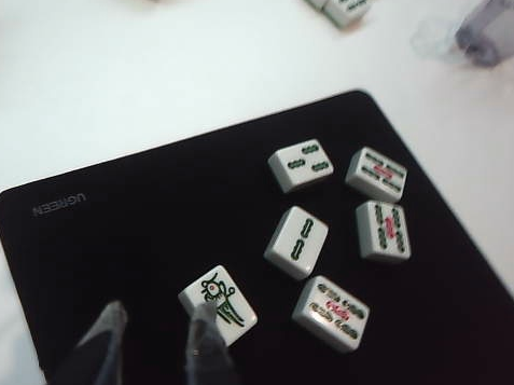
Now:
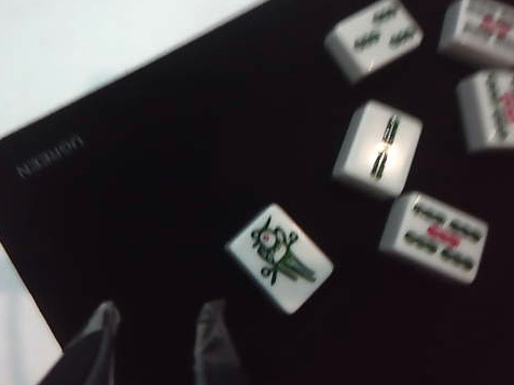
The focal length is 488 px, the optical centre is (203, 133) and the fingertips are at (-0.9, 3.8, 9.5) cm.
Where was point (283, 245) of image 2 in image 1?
[223, 295]
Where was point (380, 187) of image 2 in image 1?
[296, 265]
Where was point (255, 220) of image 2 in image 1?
[206, 273]
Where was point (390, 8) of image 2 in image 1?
[313, 146]
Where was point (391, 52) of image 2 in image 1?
[311, 174]
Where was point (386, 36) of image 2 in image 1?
[309, 163]
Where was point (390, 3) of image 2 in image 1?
[313, 144]
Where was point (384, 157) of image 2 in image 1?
[300, 246]
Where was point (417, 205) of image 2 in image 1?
[320, 284]
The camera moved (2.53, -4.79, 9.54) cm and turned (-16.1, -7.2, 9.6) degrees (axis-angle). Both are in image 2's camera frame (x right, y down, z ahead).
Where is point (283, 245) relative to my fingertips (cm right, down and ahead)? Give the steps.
Same point in image 1: (223, 295)
Lens distortion: small
Without the rotation = (223, 295) rotated by (16.1, 7.2, -9.6) degrees = (297, 144)
Disparity in y = 144 - 245 = -101 px
Pixels from centre = 144 - 133 = 11 px
Depth = (focal length * move down - pixels from centre * move ahead) / disparity = (488 * (-4.79) - 11 * 9.54) / (-101) = (-2337.52 - 104.94) / (-101) = -2442.46 / (-101) = 24.2 cm
Right of the camera = (x - centre x) * depth / focal length = (283 - 203) * 24.2 / 488 = 4.0 cm
Down from the camera = (y - centre y) * depth / focal length = (245 - 133) * 24.2 / 488 = 5.6 cm
From the fingertips = (right, down, depth) - fingertips = (4.0, 5.6, 24.2) - (-0.9, 3.8, 9.5) = (4.9, 1.8, 14.7) cm
Between the fingers? no
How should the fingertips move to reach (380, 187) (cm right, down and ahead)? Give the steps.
Same point in image 1: (296, 265)
Lens distortion: small
Without the rotation = (296, 265) rotated by (16.1, 7.2, -9.6) degrees = (367, 105)
Disparity in y = 105 - 187 = -82 px
Pixels from centre = 105 - 133 = -28 px
Depth = (focal length * move down - pixels from centre * move ahead) / disparity = (488 * (-4.79) - (-28) * 9.54) / (-82) = (-2337.52 - (-267.12)) / (-82) = -2070.4 / (-82) = 25.2 cm
Right of the camera = (x - centre x) * depth / focal length = (380 - 203) * 25.2 / 488 = 9.1 cm
Down from the camera = (y - centre y) * depth / focal length = (187 - 133) * 25.2 / 488 = 2.8 cm
From the fingertips = (right, down, depth) - fingertips = (9.1, 2.8, 25.2) - (-0.9, 3.8, 9.5) = (10.0, -1.0, 15.7) cm
Between the fingers? no
